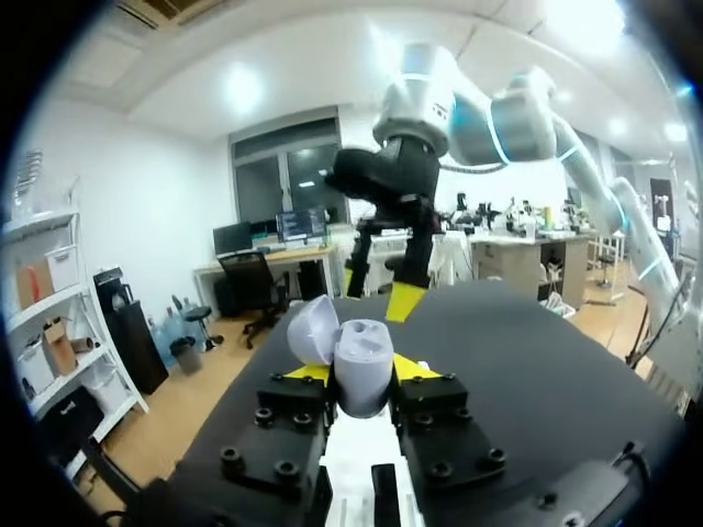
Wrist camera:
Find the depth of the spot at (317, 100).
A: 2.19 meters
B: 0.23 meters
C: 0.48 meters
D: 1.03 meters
A
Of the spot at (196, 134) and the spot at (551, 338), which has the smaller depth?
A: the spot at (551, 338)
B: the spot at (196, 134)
A
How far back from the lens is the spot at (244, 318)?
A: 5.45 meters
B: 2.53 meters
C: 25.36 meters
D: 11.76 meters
B
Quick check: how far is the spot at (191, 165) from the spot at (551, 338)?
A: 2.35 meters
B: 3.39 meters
B
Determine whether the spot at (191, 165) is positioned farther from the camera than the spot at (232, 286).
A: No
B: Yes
B
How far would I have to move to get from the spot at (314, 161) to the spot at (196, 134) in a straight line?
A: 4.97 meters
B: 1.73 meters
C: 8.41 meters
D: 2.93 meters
B
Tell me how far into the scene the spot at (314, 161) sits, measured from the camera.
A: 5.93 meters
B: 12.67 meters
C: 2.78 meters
C
